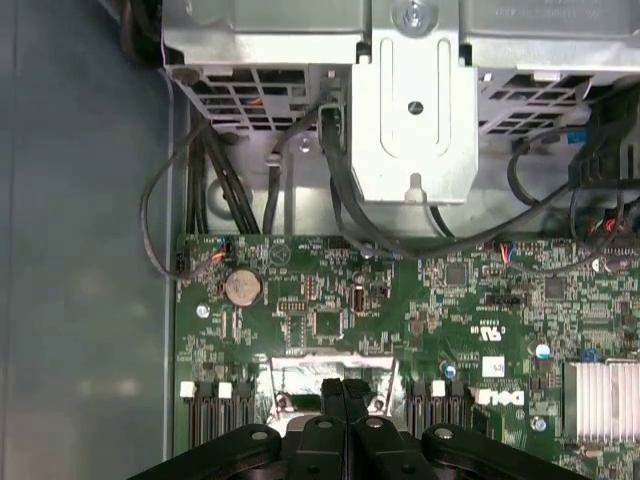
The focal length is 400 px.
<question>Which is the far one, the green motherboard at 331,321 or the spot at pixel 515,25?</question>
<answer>the green motherboard at 331,321</answer>
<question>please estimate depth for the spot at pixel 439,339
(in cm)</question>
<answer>22.9 cm</answer>
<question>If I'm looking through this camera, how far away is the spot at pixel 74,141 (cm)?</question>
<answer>13.5 cm</answer>
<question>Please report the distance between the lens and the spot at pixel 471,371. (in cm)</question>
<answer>22.9 cm</answer>
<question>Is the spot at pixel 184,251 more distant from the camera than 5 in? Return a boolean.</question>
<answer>true</answer>
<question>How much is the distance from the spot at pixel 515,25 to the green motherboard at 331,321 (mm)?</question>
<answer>166 mm</answer>
